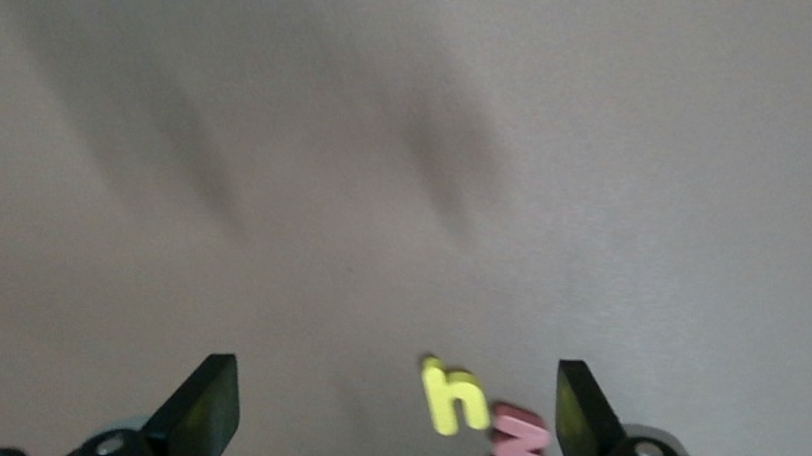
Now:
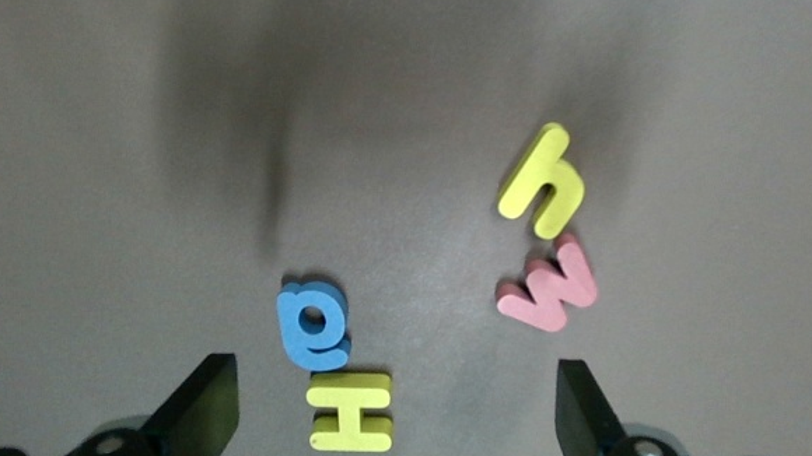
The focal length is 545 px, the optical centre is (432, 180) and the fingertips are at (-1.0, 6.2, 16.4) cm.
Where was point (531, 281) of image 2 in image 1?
[500, 453]
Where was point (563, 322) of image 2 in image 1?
out of view
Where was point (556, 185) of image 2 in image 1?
[460, 397]
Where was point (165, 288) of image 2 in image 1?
out of view
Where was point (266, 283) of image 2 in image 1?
out of view
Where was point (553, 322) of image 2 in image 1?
out of view
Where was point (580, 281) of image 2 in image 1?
[530, 433]
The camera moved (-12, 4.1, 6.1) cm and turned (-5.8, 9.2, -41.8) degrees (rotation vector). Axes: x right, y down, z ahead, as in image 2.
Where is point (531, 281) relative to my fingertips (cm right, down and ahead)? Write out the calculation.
Match in image 1: (500, 453)
Lens distortion: small
Corrected for the turn = (500, 453) rotated by (5.8, -9.2, 41.8) degrees = (243, 343)
Shift in x = 243 − 531 = -288 px
Pixels from centre = 243 − 432 = -189 px
Depth = (focal length × move right − pixels from centre × move ahead) / shift = (545 × (-12) − (-189) × 6.1) / (-288) = (-6540 − (-1152.9)) / (-288) = -5387.1 / (-288) = 18.7 cm
Right of the camera = (x − centre x) × depth / focal length = (531 − 432) × 18.7 / 545 = 3.4 cm
Down from the camera = (y − centre y) × depth / focal length = (281 − 180) × 18.7 / 545 = 3.5 cm
Offset = (right, down, depth) − fingertips = (3.4, 3.5, 18.7) − (-1.0, 6.2, 16.4) = (4.4, -2.7, 2.3) cm
Would the fingertips close on that exact spot? no
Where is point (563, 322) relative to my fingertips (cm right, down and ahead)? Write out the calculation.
Match in image 1: out of view, so can't triangulate
Estimated depth ≈ 19.0 cm
Right of the camera = (x − centre x) × depth / focal length = (563 − 432) × 19.0 / 545 = 4.6 cm
Down from the camera = (y − centre y) × depth / focal length = (322 − 180) × 19.0 / 545 = 5.0 cm
Offset = (right, down, depth) − fingertips = (4.6, 5.0, 19.0) − (-1.0, 6.2, 16.4) = (5.6, -1.2, 2.6) cm
Would the fingertips close on that exact spot? no
